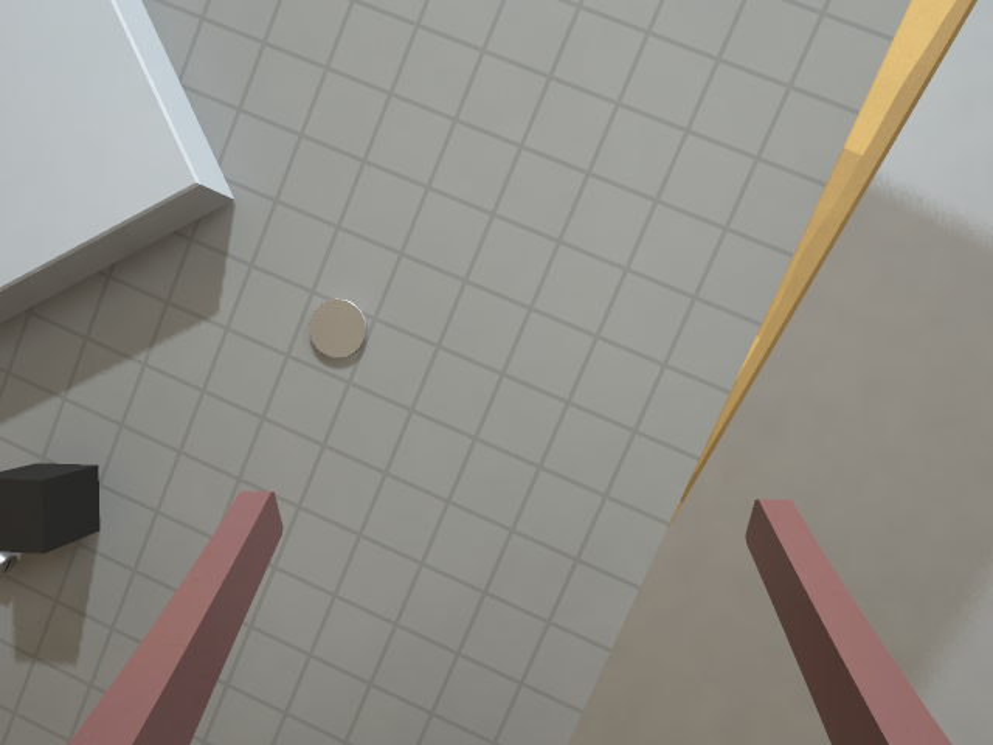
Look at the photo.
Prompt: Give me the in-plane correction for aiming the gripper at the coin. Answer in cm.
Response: 5.5 to the left and 0.9 up

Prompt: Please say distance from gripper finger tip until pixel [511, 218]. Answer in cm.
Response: 9.5

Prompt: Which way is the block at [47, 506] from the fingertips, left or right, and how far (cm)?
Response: 14.1 to the left

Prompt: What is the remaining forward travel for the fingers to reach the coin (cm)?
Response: 7.2

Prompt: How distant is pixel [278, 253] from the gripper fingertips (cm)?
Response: 11.8

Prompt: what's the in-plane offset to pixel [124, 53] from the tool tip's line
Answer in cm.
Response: 11.4 to the left and 8.5 up

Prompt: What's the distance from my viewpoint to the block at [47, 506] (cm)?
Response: 18.3

